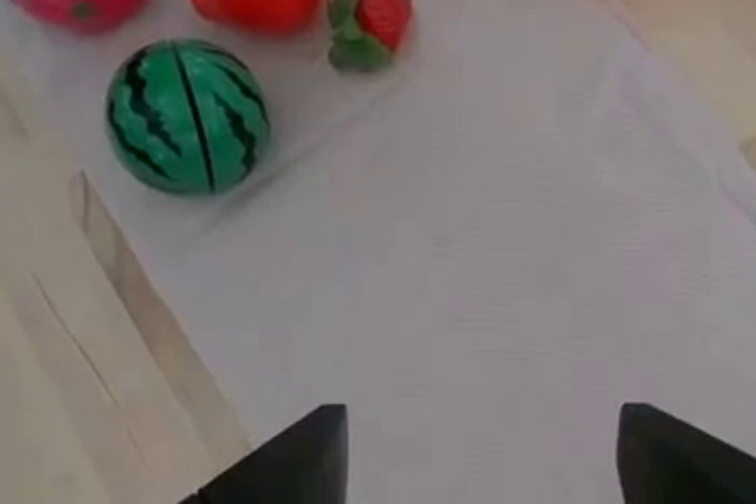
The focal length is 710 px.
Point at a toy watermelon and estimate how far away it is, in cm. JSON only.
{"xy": [187, 111], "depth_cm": 26.0}
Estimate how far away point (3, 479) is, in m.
0.309
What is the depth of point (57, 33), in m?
0.339
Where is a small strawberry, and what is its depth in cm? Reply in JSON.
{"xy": [372, 5], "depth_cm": 28.8}
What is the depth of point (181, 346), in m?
0.306
